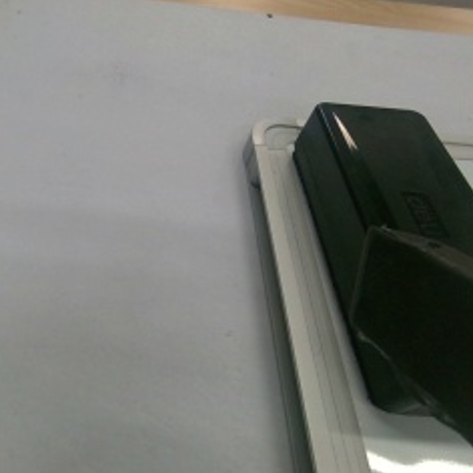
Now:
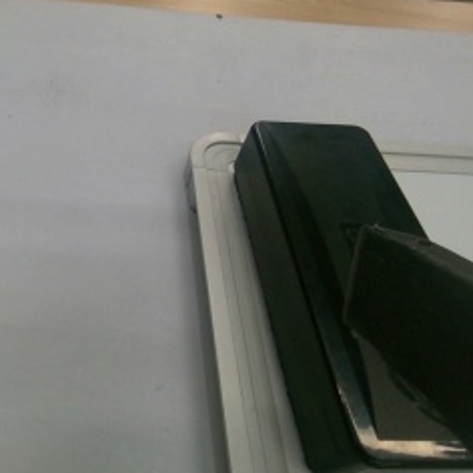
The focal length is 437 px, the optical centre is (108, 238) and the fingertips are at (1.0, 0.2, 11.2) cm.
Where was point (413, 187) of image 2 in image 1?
[471, 172]
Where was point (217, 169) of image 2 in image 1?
[277, 148]
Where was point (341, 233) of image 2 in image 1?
[403, 200]
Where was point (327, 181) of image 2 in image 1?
[389, 156]
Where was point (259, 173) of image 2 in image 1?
[324, 147]
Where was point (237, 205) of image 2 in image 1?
[297, 180]
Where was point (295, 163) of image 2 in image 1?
[358, 139]
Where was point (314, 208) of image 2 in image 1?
[377, 178]
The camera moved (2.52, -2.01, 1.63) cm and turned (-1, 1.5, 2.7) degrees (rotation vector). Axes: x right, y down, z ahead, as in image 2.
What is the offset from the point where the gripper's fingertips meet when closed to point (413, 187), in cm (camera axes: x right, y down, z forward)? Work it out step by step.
In image 1: (471, 172)
Lens distortion: small
Corrected for the turn = (471, 172) rotated by (1, -1.5, -2.7) degrees = (450, 149)
Parallax in y = 149 − 187 = -38 px
Pixels from centre = 149 − 238 = -89 px
Depth = (focal length × move down − pixels from centre × move ahead) ÷ parallax = (437 × (-2.01) − (-89) × 1.63) ÷ (-38) = (-878.37 − (-145.07)) ÷ (-38) = -733.3 ÷ (-38) = 19.3 cm
Right of the camera = (x − centre x) × depth ÷ focal length = (413 − 108) × 19.3 ÷ 437 = 13.5 cm
Down from the camera = (y − centre y) × depth ÷ focal length = (187 − 238) × 19.3 ÷ 437 = -2.3 cm
Offset = (right, down, depth) − fingertips = (13.5, -2.3, 19.3) − (1.0, 0.2, 11.2) = (12.5, -2.5, 8.1) cm
Would closing now pinch that exact spot? no
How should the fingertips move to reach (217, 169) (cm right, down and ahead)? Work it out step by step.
In image 1: (277, 148)
Lens distortion: small
Corrected for the turn = (277, 148) rotated by (1, -1.5, -2.7) degrees = (260, 133)
Parallax in x = 260 − 217 = 43 px
Pixels from centre = 260 − 108 = 152 px
Depth = (focal length × move right − pixels from centre × move ahead) ÷ parallax = (437 × 2.52 − 152 × 1.63) ÷ 43 = (1101.24 − 247.76) ÷ 43 = 853.48 ÷ 43 = 19.8 cm
Right of the camera = (x − centre x) × depth ÷ focal length = (217 − 108) × 19.8 ÷ 437 = 4.9 cm
Down from the camera = (y − centre y) × depth ÷ focal length = (169 − 238) × 19.8 ÷ 437 = -3.1 cm
Offset = (right, down, depth) − fingertips = (4.9, -3.1, 19.8) − (1.0, 0.2, 11.2) = (3.9, -3.3, 8.6) cm
Would closing now pinch that exact spot? no
